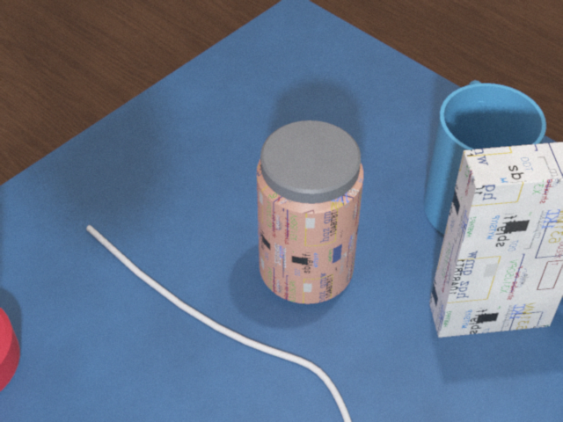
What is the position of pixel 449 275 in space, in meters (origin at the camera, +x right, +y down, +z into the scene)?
(0.124, 0.048, 0.668)

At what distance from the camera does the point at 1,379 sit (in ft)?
2.229

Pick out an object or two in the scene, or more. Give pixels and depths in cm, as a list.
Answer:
- jar [308, 210]: 64.7 cm

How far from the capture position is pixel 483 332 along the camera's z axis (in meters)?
0.723

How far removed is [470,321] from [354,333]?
9.1cm

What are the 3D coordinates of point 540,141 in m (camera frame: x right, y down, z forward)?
(0.203, -0.054, 0.711)

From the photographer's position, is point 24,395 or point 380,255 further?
point 380,255

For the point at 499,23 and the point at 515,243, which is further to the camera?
the point at 499,23

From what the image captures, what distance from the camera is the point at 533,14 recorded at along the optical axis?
2.002 meters

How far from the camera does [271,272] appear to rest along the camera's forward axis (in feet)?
2.373

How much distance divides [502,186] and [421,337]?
18.2 centimetres

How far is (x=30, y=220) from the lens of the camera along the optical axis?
0.798m

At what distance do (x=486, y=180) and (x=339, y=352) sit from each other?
0.202 m

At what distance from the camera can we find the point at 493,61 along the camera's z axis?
1903 millimetres

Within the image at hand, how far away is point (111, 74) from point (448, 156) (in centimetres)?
126.9

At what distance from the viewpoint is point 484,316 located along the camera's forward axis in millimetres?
704

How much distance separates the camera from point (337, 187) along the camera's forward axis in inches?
25.14

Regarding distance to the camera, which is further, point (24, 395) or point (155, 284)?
point (155, 284)
